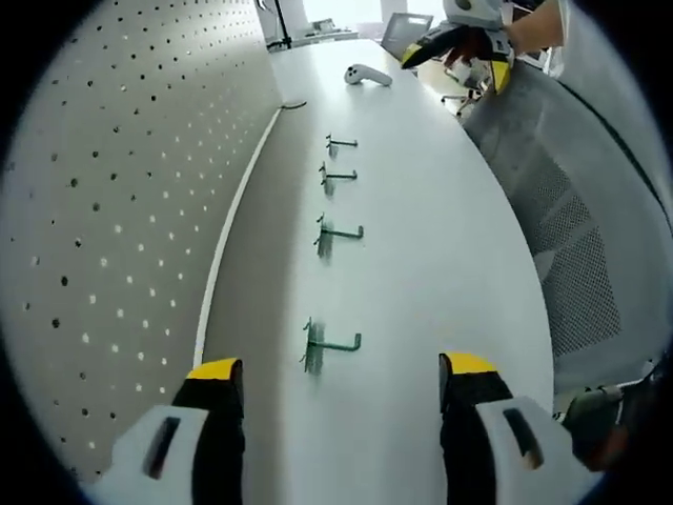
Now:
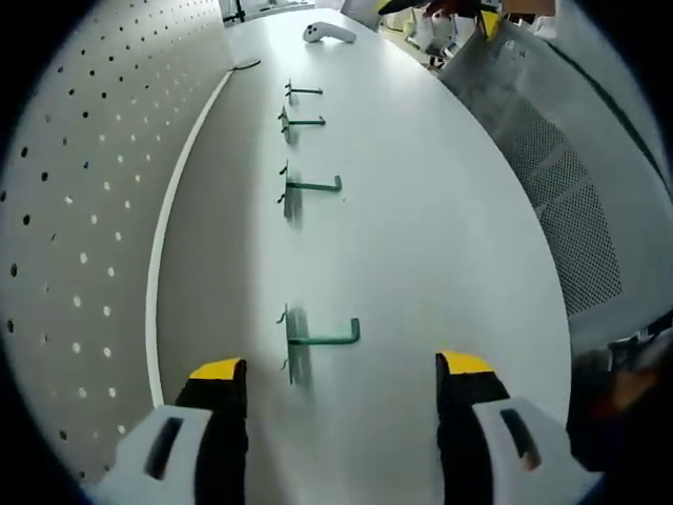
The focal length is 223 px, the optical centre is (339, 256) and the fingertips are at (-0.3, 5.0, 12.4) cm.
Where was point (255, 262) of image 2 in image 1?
[292, 285]
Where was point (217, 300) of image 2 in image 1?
[259, 310]
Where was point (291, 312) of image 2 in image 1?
[314, 325]
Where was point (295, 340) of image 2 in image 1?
[313, 342]
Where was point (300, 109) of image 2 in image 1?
[337, 162]
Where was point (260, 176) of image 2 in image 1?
[302, 219]
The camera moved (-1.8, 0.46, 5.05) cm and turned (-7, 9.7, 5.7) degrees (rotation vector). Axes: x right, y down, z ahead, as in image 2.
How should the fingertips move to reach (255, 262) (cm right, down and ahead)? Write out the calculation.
Match in image 1: (292, 285)
Lens distortion: small
Corrected for the turn = (292, 285) rotated by (7, -9.7, -5.7) degrees = (253, 265)
Parallax in y = 265 − 262 = 3 px, too small to triangulate
Estimated depth ≈ 14.1 cm
Right of the camera ≈ -5.6 cm
Down from the camera ≈ 0.4 cm
Offset = (right, down, depth) − fingertips = (-5.6, 0.4, 14.1) − (-0.3, 5.0, 12.4) = (-5.3, -4.6, 1.7) cm
Between the fingers? no
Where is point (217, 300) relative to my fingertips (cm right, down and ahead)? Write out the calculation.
Match in image 1: (259, 310)
Lens distortion: too large to triangulate
Estimated depth ≈ 13.1 cm
Right of the camera ≈ -8.2 cm
Down from the camera ≈ 2.9 cm
Offset = (right, down, depth) − fingertips = (-8.2, 2.9, 13.1) − (-0.3, 5.0, 12.4) = (-7.9, -2.1, 0.7) cm
Between the fingers? no
